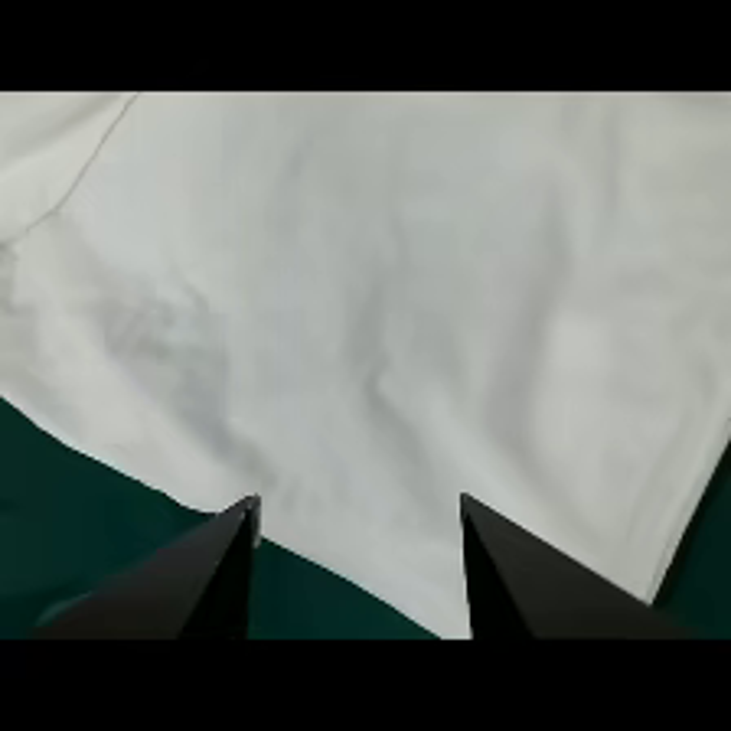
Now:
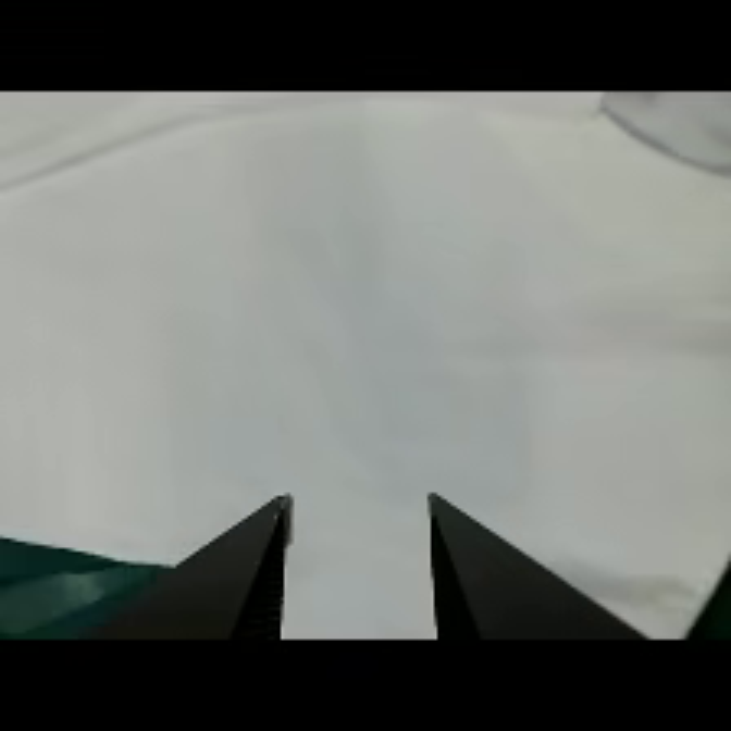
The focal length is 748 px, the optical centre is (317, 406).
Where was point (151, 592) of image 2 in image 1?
on the gripper
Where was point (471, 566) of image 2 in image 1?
on the gripper
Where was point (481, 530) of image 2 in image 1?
on the gripper
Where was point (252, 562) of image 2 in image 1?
on the gripper
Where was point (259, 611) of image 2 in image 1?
on the gripper
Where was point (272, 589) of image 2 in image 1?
on the gripper
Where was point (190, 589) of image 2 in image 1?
on the gripper
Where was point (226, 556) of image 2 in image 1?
on the gripper
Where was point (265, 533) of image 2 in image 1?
on the gripper
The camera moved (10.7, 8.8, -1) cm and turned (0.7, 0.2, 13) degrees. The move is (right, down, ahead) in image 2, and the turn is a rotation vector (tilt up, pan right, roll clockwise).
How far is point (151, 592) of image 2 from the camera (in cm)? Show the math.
Match in image 1: it moves with the camera, so can't triangulate
Depth by eye ≈ 11.8 cm
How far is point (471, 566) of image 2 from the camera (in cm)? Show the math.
Match in image 1: it moves with the camera, so can't triangulate
Depth by eye ≈ 12.7 cm
